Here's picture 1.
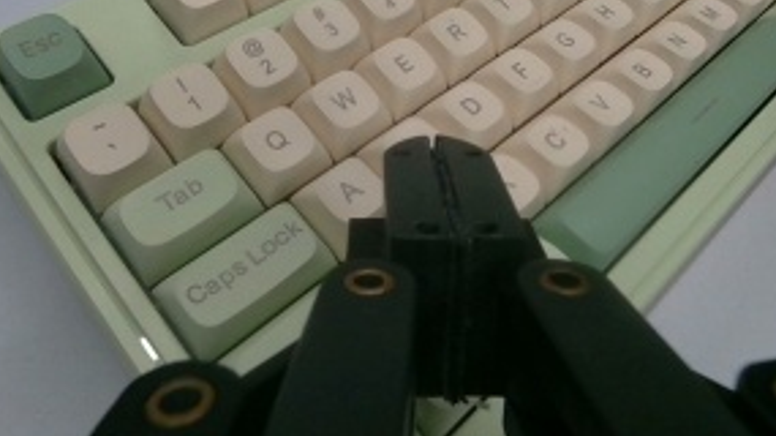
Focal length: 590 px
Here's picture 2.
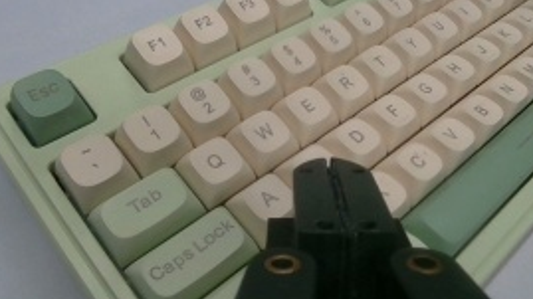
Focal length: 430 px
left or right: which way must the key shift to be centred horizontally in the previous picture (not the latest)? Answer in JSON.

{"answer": "right"}

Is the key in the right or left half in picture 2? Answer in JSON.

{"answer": "left"}

